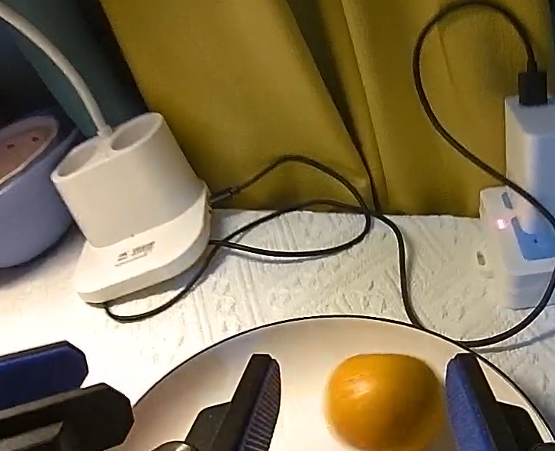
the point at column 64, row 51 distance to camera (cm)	26.7
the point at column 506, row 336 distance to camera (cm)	18.7
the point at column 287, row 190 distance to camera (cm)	33.1
